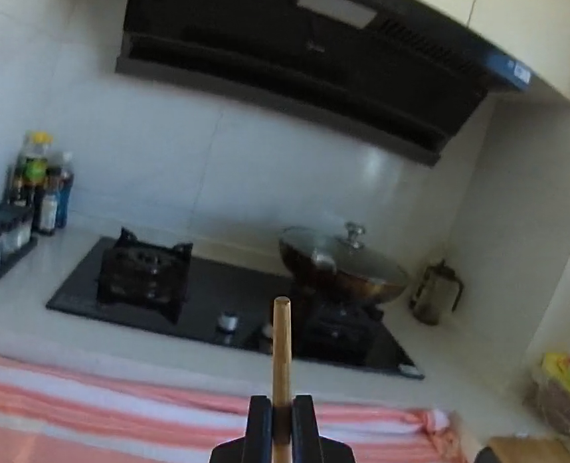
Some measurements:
the point at (44, 402) camera range: 0.460 metres.
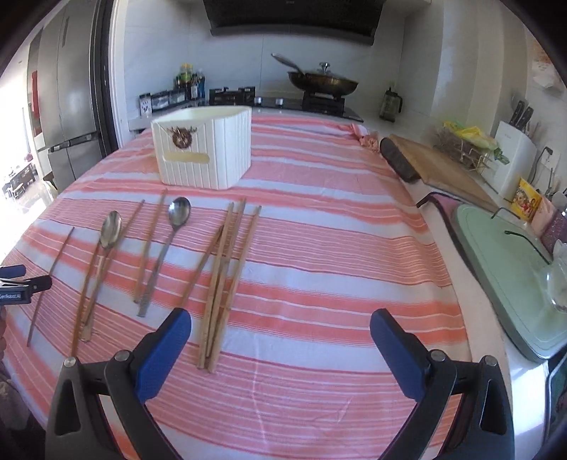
the point at (209, 253) camera range: 0.247 metres.
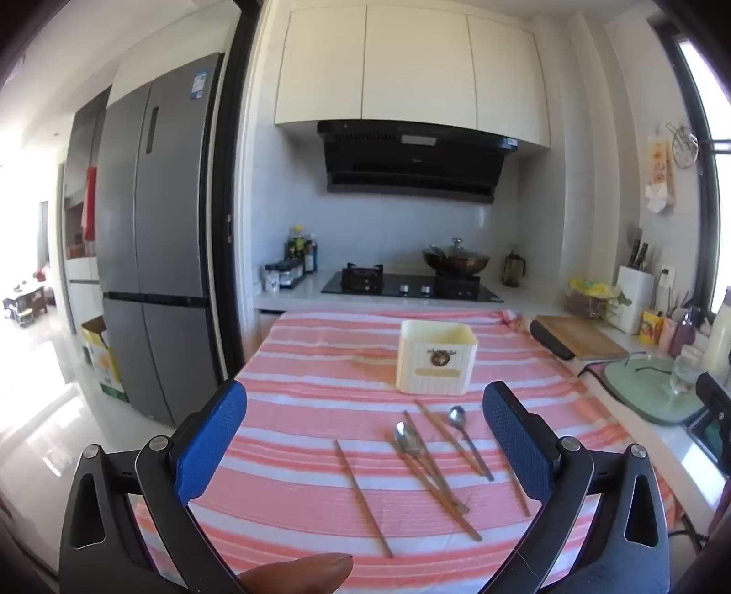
the point at (331, 119) camera range: 1.001 metres.
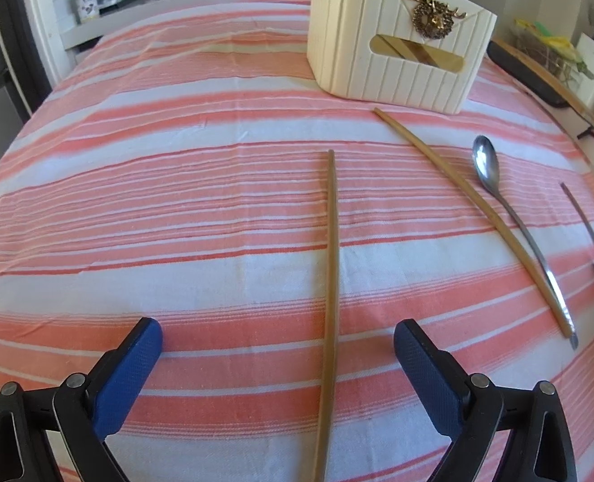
the point at (176, 209) camera range: 0.140 metres.
